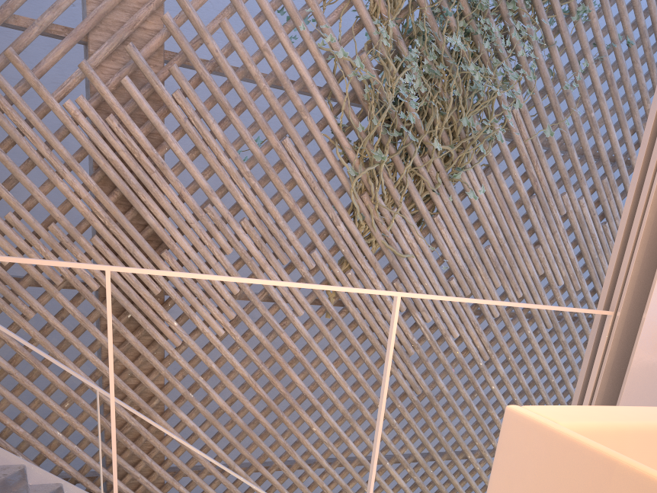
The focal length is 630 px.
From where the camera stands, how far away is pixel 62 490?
231cm

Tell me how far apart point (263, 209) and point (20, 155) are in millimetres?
1764

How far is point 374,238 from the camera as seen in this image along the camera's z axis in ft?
9.70

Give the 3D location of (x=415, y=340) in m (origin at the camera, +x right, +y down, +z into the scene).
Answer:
(0.42, 0.42, 3.07)

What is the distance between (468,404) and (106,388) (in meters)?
1.80

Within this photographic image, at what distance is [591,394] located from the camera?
1552 mm

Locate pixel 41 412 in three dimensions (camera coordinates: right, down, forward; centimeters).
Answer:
(-177, 95, 382)

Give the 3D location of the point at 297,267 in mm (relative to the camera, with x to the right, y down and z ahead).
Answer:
(-128, 84, 2797)

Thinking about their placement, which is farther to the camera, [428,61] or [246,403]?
[428,61]

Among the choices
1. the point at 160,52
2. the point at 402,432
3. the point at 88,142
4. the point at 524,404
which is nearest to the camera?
the point at 88,142

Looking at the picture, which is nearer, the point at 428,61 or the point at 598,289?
the point at 428,61

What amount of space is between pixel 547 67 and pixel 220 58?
1.52 meters

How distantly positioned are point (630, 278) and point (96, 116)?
180 cm

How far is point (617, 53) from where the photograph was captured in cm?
342

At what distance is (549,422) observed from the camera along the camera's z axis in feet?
3.14

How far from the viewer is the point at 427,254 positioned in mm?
3063

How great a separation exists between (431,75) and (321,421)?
1.48 metres

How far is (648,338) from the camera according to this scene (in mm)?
1465

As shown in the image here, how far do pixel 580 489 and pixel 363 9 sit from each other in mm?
2310

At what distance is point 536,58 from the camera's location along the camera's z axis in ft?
10.3

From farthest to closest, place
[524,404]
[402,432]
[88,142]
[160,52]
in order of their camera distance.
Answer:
1. [524,404]
2. [402,432]
3. [160,52]
4. [88,142]

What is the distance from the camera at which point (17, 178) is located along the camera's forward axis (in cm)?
236
